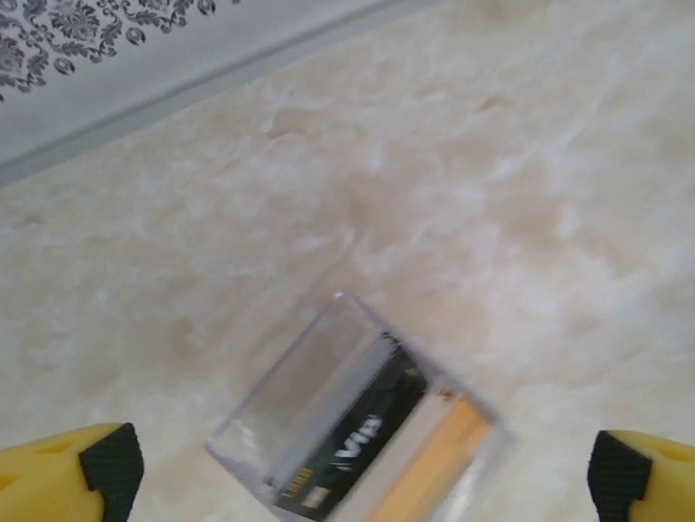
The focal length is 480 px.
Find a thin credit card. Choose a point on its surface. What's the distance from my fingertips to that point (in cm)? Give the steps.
Where the fingertips would meet: pixel (365, 451), depth ≈ 9.4 cm
Thin credit card: pixel (381, 409), depth ≈ 23.1 cm
Forward = object depth - fingertip depth = 23.1 - 9.4 = 13.7 cm
Right of the fingertips ≈ 0.9 cm
Down from the fingertips ≈ 3.0 cm
Distance = √(forward² + right² + down²) = √(13.7² + 0.9² + 3.0²) = 14.1 cm
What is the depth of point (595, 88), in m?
0.338
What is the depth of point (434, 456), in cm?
22.2
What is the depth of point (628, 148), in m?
0.318
